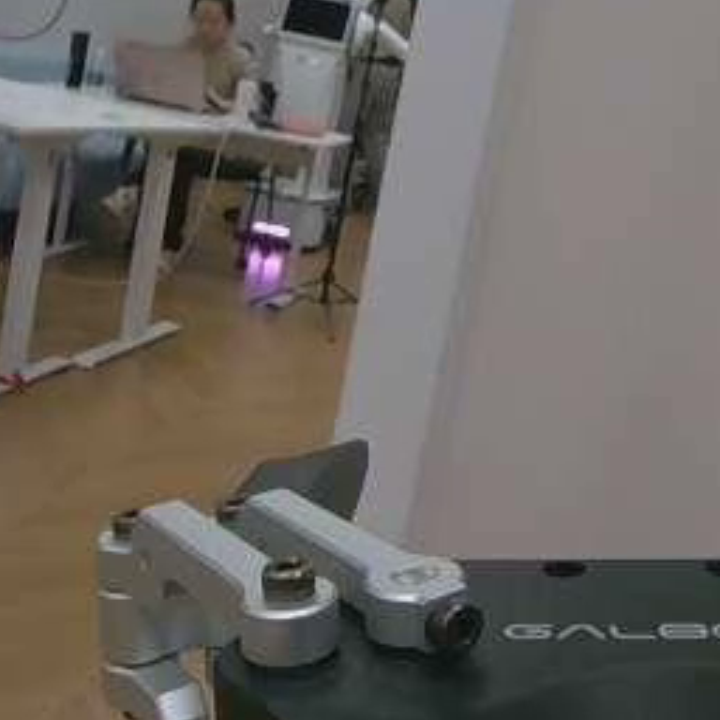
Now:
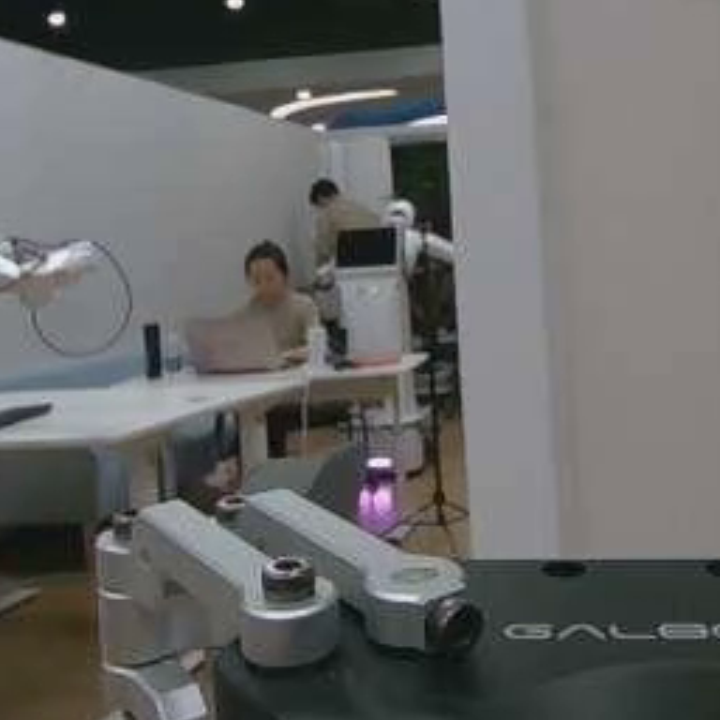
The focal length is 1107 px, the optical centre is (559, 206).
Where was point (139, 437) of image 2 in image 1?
[44, 136]
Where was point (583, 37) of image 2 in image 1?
out of view
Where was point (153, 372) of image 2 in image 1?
[73, 81]
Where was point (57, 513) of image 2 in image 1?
out of view
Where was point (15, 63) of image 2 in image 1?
out of view
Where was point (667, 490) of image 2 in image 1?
[572, 276]
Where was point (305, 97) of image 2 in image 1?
out of view
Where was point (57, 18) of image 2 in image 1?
out of view
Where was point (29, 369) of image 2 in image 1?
out of view
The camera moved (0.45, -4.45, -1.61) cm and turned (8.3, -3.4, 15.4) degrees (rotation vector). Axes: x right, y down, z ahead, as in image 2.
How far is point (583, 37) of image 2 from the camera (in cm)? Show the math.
Same point in image 1: out of view, so can't triangulate
Depth ≈ 67.0 cm
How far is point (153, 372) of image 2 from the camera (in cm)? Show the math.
Same point in image 1: (73, 81)
Lens distortion: small
Corrected for the turn = (73, 81) rotated by (-8.3, 3.4, -15.4) degrees = (154, 363)
Disparity in y = 363 − 372 = -9 px, too small to triangulate
Depth ≈ 421.3 cm
